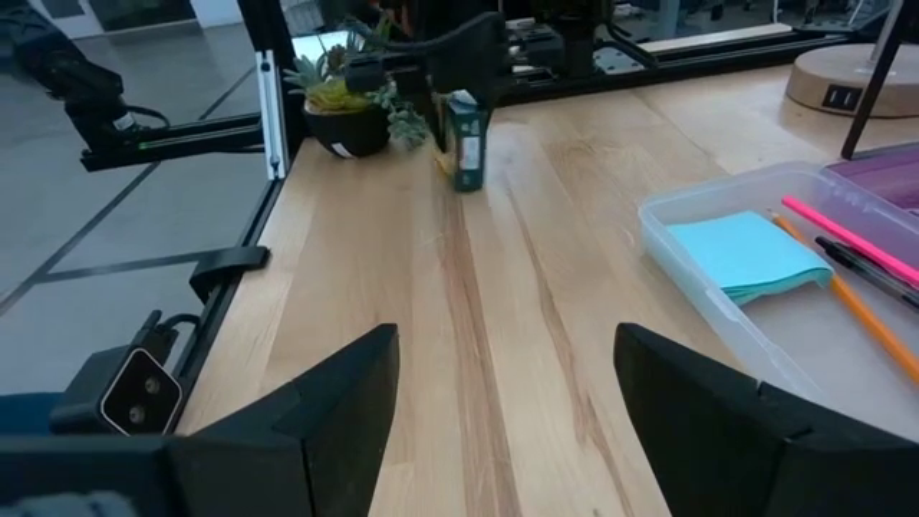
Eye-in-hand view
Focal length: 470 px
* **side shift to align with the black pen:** right 22.9 cm
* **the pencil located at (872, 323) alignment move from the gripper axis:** right 20.9 cm / down 6.3 cm
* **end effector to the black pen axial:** 16.8 cm
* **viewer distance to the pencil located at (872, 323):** 24.6 cm
